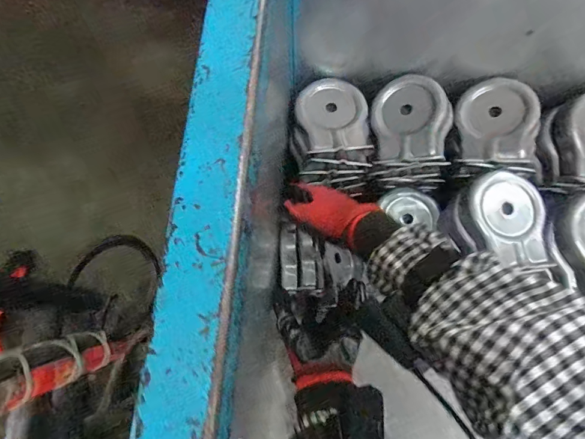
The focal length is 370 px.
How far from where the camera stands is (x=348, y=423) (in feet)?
1.057

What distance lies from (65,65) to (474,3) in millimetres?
2099

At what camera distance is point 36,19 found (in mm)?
1788

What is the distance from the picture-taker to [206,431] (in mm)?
168

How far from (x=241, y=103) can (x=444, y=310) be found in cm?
19.9

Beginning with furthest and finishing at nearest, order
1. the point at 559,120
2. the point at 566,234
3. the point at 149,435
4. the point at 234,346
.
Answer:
the point at 559,120 > the point at 566,234 > the point at 234,346 > the point at 149,435

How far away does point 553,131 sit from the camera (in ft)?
1.656

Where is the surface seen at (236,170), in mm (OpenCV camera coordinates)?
(-31, -27, 205)

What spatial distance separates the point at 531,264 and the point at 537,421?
0.941 ft

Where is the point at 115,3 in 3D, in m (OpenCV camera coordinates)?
(-0.860, -1.050, 1.788)

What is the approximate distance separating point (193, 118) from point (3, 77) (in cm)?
223.7

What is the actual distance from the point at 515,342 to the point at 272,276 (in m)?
0.311

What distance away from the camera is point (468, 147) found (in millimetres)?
478

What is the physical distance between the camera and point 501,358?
0.726 ft

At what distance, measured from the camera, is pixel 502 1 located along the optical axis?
48.7 centimetres

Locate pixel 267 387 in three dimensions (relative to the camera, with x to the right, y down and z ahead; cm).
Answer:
(-3.6, 24.5, 53.7)

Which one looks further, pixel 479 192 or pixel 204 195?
pixel 479 192

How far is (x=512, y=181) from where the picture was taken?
17.96 inches

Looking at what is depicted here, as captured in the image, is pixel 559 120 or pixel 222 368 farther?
pixel 559 120

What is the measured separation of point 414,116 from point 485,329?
1.095 ft

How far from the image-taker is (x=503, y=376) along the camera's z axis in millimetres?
217

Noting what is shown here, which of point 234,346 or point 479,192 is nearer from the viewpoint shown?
point 234,346

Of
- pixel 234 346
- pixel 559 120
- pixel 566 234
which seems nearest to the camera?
pixel 234 346
